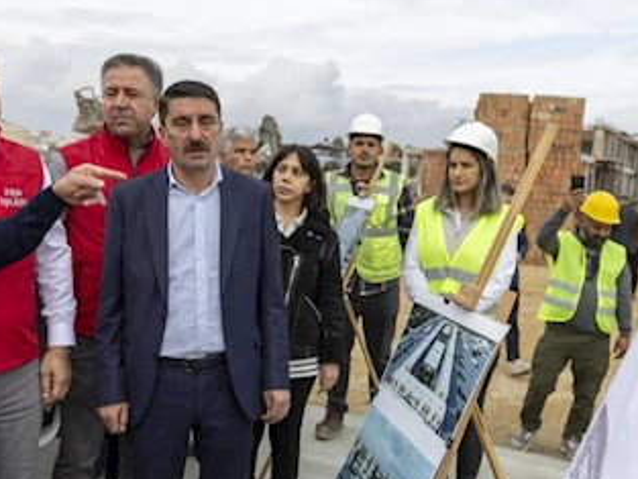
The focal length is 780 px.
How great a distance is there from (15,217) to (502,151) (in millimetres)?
19009

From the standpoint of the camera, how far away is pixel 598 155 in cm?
3275

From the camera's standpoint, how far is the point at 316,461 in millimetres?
4694

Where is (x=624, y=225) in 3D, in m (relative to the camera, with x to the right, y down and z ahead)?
(2.60, -0.12, 6.66)

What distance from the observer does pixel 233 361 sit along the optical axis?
272 centimetres

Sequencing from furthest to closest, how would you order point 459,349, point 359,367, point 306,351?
point 359,367, point 306,351, point 459,349

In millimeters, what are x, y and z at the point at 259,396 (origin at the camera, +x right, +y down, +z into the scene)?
(-216, 569, 2826)

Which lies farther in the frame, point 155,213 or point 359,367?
point 359,367

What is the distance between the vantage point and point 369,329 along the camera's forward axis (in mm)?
5237

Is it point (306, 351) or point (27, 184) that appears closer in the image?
point (27, 184)

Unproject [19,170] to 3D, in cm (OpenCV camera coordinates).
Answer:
(-105, -24, 271)

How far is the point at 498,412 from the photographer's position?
6577 millimetres

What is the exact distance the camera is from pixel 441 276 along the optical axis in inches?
157

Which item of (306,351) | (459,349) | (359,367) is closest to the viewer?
(459,349)

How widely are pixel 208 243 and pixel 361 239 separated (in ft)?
8.62

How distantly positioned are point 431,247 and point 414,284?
0.24m

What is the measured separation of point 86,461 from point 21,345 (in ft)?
2.28

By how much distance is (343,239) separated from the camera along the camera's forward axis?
535 cm

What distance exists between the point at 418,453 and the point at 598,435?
1.23 metres

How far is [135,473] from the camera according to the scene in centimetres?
274

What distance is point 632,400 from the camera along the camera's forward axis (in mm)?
1048

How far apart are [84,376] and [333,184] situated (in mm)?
3463
